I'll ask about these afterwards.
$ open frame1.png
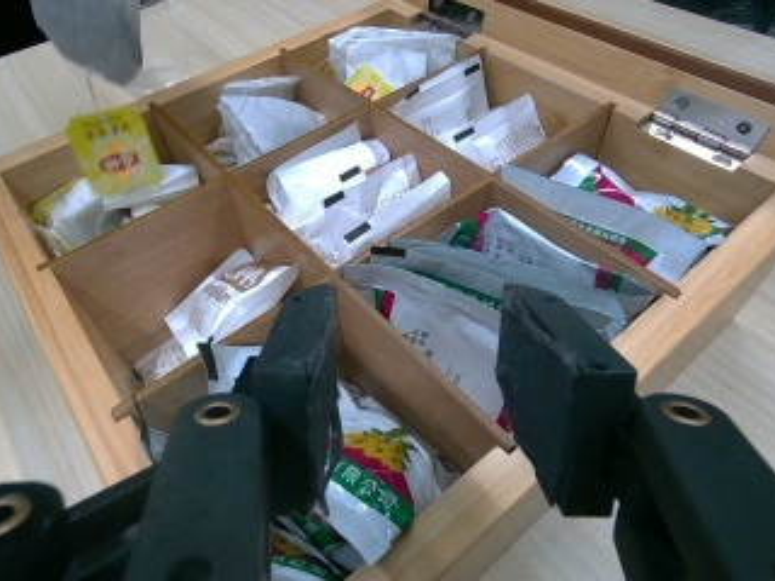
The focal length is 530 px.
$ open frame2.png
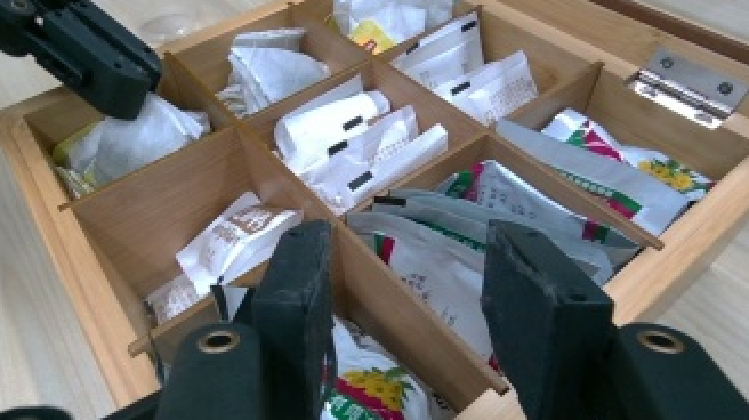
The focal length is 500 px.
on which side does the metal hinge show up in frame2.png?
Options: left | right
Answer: right
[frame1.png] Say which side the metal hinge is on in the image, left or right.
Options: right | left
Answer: right
